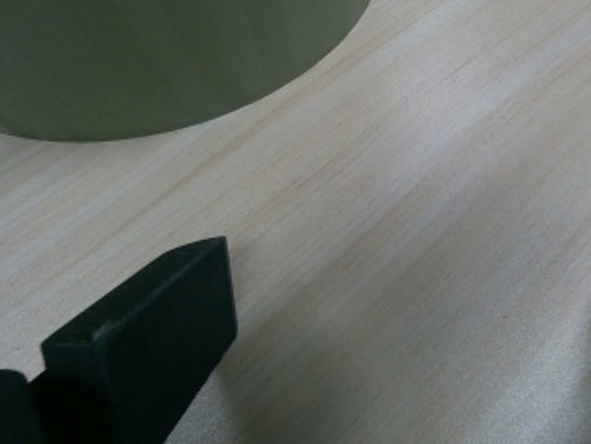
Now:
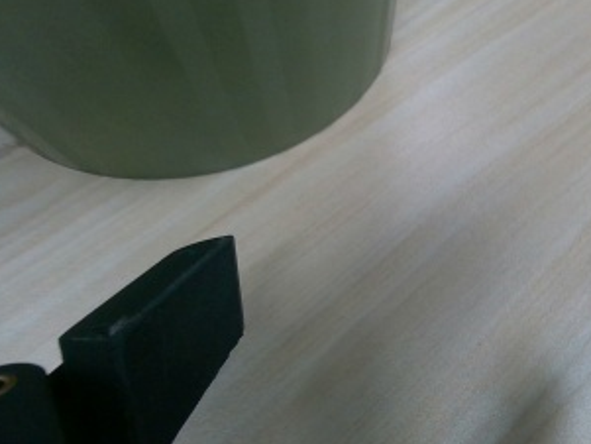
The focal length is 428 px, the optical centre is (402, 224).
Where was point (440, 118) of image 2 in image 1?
[443, 52]
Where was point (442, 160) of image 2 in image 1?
[447, 99]
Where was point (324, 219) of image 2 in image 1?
[307, 175]
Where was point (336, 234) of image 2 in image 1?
[322, 193]
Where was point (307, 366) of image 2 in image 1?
[291, 354]
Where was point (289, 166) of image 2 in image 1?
[264, 116]
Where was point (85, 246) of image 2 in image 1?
[20, 223]
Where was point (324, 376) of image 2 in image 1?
[313, 365]
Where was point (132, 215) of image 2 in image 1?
[77, 183]
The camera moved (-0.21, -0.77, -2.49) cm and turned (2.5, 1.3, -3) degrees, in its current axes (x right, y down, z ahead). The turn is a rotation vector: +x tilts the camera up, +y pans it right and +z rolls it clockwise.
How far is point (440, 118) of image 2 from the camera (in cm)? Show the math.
In image 1: (443, 52)
Lens distortion: small
With the camera's turn undone = (443, 52) rotated by (-2.5, -1.3, 3) degrees = (441, 76)
Disparity in y = 76 − 118 = -42 px
Pixels from centre = 76 − 224 = -148 px
Depth = (focal length × move down − pixels from centre × move ahead) ÷ disparity = (428 × (-0.77) − (-148) × (-2.49)) ÷ (-42) = (-329.56 − 368.52) ÷ (-42) = -698.08 ÷ (-42) = 16.6 cm
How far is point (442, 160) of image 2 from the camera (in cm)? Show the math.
In image 1: (447, 99)
Lens distortion: small
With the camera's turn undone = (447, 99) rotated by (-2.5, -1.3, 3) degrees = (443, 122)
Disparity in y = 122 − 160 = -38 px
Pixels from centre = 122 − 224 = -102 px
Depth = (focal length × move down − pixels from centre × move ahead) ÷ disparity = (428 × (-0.77) − (-102) × (-2.49)) ÷ (-38) = (-329.56 − 253.98) ÷ (-38) = -583.54 ÷ (-38) = 15.4 cm
